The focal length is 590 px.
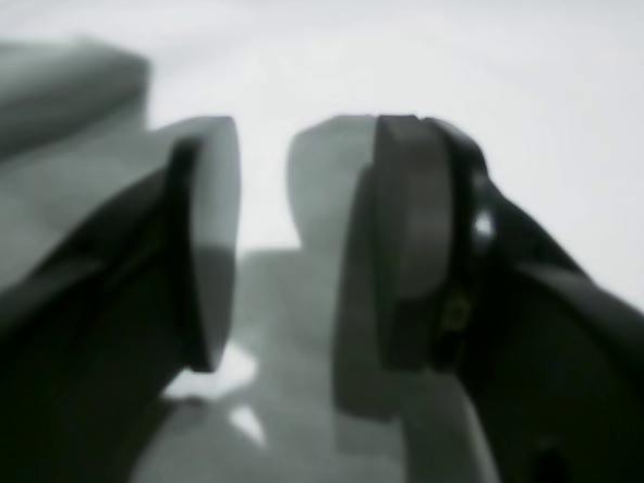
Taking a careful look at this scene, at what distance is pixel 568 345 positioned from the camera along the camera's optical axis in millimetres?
70

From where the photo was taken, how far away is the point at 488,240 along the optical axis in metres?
0.08

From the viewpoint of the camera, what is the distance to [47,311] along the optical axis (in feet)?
0.23

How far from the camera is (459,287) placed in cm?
8.6

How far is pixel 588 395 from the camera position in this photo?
6.7cm

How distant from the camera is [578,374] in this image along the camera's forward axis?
0.07 m

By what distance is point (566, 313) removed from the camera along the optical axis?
0.07 metres

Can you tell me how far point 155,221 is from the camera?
0.293 ft

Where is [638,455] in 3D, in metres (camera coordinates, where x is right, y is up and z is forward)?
(0.031, -0.021, 0.059)

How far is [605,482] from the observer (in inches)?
2.53
